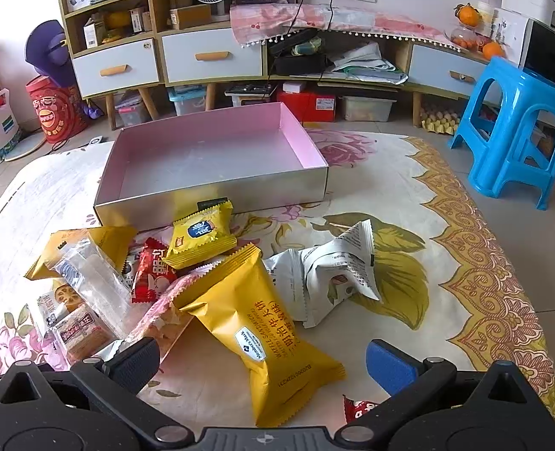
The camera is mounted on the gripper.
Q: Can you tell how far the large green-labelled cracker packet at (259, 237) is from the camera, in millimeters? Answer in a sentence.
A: I can't find the large green-labelled cracker packet in this picture.
Q: Along the viewing direction, how far away is pixel (275, 405), in millimeters? Answer in a sentence.
A: The camera is 179 mm from pixel (275, 405).
Q: Compute the depth of the empty pink-lined box at (214, 155) in camera coordinates. Answer in millimeters. Answer in a sentence.
A: The camera is 425 mm from the empty pink-lined box at (214, 155).
Q: Which one is more in the foreground, pixel (535, 208) or pixel (490, 321)? Answer in a sentence.
A: That would be pixel (490, 321).
